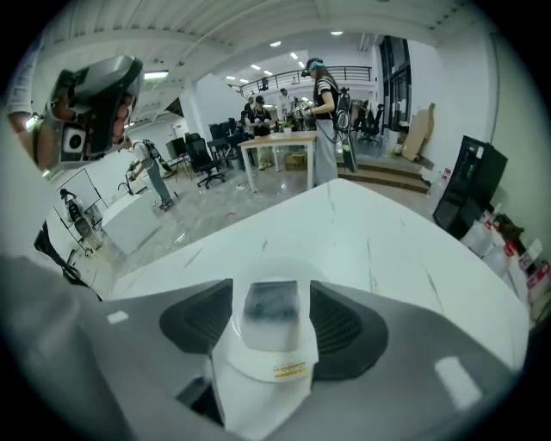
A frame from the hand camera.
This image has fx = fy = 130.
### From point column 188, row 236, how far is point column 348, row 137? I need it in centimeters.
222.0

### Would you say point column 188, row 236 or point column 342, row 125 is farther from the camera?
point column 188, row 236

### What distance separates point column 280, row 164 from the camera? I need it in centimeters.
307.4

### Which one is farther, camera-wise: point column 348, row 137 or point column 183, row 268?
point column 348, row 137

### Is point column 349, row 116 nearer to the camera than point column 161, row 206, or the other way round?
point column 349, row 116

